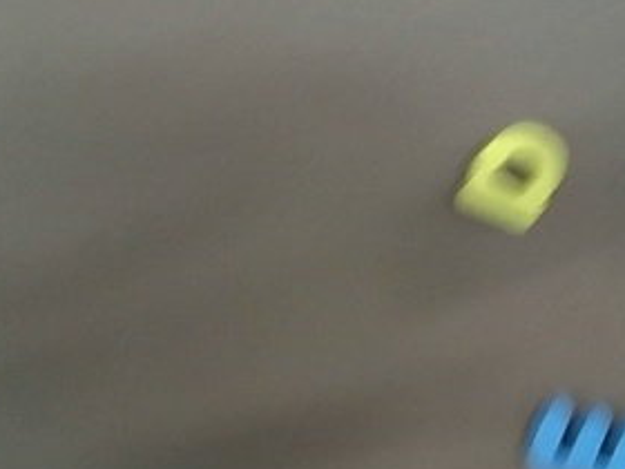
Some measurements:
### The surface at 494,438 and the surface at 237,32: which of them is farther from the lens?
The surface at 494,438.

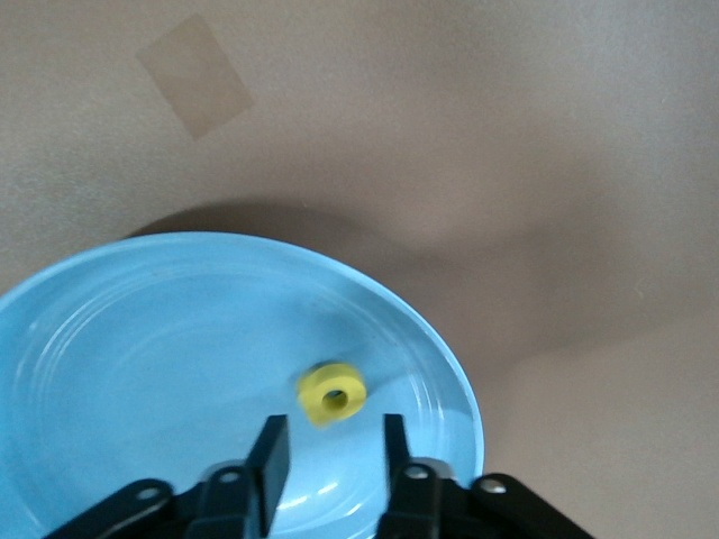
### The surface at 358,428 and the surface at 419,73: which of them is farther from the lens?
The surface at 358,428.

